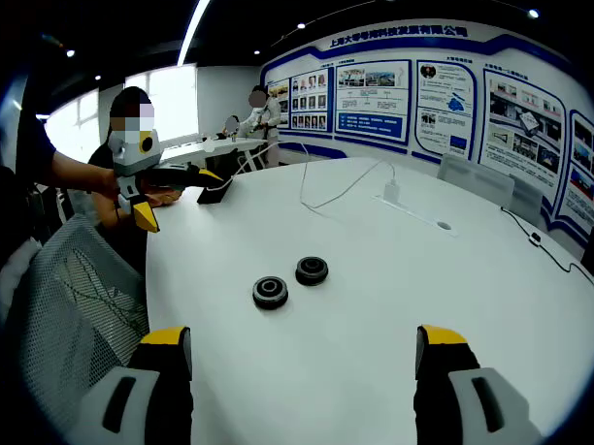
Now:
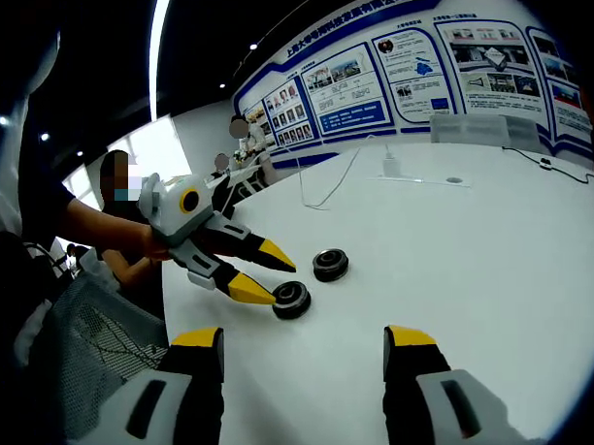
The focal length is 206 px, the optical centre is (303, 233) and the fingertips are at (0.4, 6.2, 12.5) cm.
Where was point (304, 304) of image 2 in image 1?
[281, 300]
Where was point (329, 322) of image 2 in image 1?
[301, 322]
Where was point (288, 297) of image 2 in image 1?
[270, 291]
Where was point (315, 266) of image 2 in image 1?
[298, 268]
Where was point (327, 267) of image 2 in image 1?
[309, 273]
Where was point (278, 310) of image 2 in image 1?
[257, 300]
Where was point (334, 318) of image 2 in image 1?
[306, 320]
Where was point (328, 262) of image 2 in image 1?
[311, 269]
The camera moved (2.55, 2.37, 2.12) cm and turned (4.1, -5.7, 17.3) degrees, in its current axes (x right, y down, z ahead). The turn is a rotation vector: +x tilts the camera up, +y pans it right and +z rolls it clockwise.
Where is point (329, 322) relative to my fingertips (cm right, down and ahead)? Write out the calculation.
Same point in image 1: (301, 322)
Lens distortion: small
Without the rotation = (301, 322) rotated by (-4.1, 5.7, -17.3) degrees = (352, 334)
Parallax in x = 352 − 329 = 23 px
Pixels from centre = 352 − 303 = 49 px
Depth = (focal length × move right − pixels from centre × move ahead) ÷ parallax = (206 × 2.55 − 49 × 2.12) ÷ 23 = (525.3 − 103.88) ÷ 23 = 421.42 ÷ 23 = 18.3 cm
Right of the camera ≈ 2.5 cm
Down from the camera ≈ 8.6 cm
From the fingertips = (right, down, depth) − fingertips = (2.5, 8.6, 18.3) − (0.4, 6.2, 12.5) = (2.1, 2.4, 5.8) cm
If I closed now, would that point be between the fingertips? no
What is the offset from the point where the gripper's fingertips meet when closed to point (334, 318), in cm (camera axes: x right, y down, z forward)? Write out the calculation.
Same point in image 1: (306, 320)
Lens distortion: small
Without the rotation = (306, 320) rotated by (-4.1, 5.7, -17.3) degrees = (356, 331)
Parallax in x = 356 − 334 = 22 px
Pixels from centre = 356 − 303 = 53 px
Depth = (focal length × move right − pixels from centre × move ahead) ÷ parallax = (206 × 2.55 − 53 × 2.12) ÷ 22 = (525.3 − 112.36) ÷ 22 = 412.94 ÷ 22 = 18.8 cm
Right of the camera ≈ 3.0 cm
Down from the camera ≈ 8.4 cm
From the fingertips = (right, down, depth) − fingertips = (3.0, 8.4, 18.8) − (0.4, 6.2, 12.5) = (2.6, 2.2, 6.3) cm
If I closed now, would that point be between the fingertips? no
